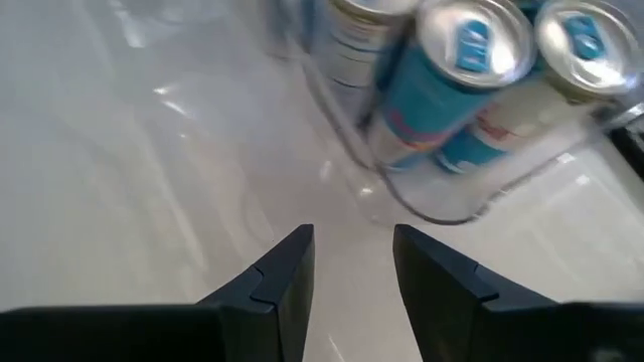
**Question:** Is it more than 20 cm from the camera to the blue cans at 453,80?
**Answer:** no

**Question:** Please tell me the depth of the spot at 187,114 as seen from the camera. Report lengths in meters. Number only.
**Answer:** 0.270

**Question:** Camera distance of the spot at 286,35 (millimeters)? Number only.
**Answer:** 298

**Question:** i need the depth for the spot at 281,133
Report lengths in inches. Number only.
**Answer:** 10.7

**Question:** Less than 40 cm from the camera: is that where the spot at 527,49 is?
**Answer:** yes

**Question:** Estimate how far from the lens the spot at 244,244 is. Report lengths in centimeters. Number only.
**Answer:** 24.7

